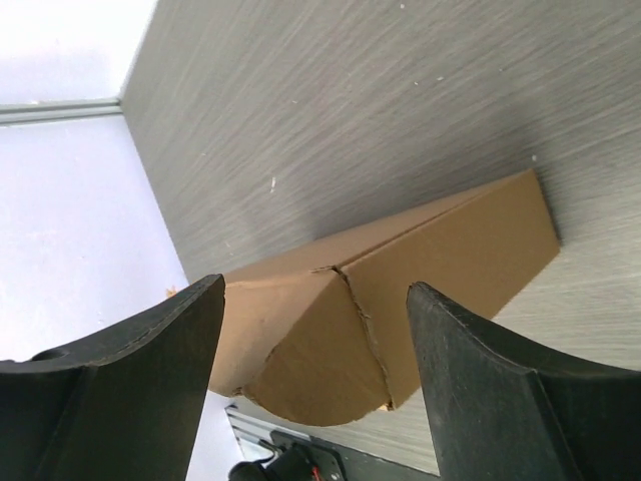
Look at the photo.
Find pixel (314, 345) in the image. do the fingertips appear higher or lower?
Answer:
higher
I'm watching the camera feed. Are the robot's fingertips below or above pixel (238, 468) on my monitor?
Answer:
above
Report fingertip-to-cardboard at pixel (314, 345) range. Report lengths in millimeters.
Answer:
21
